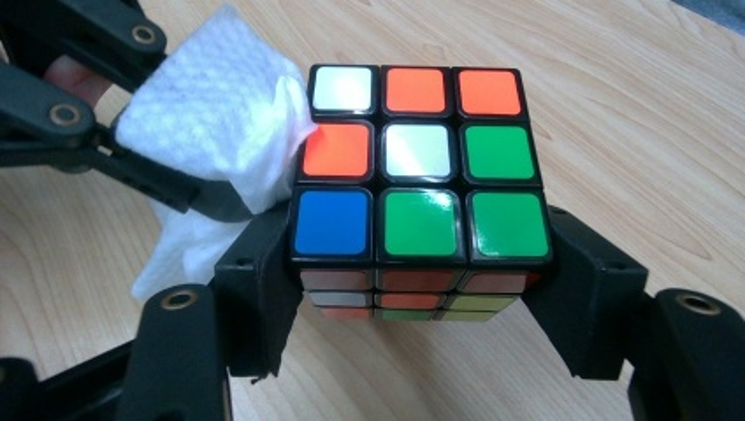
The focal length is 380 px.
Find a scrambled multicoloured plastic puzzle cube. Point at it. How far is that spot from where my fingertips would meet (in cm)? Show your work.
Where the fingertips would meet: at (402, 232), depth ≈ 11.2 cm
Scrambled multicoloured plastic puzzle cube: at (420, 241), depth ≈ 6.9 cm
Ahead = object depth − fingertip depth = 6.9 − 11.2 = -4.3 cm
Right of the fingertips ≈ 0.0 cm
Down from the fingertips ≈ -0.1 cm
Total distance = √(ahead² + right² + down²) = √((-4.3)² + 0.0² + (-0.1)²) = 4.3 cm
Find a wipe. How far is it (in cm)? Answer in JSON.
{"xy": [215, 120], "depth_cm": 7.9}
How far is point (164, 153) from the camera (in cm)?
7.7
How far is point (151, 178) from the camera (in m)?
0.09
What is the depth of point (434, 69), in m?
0.09
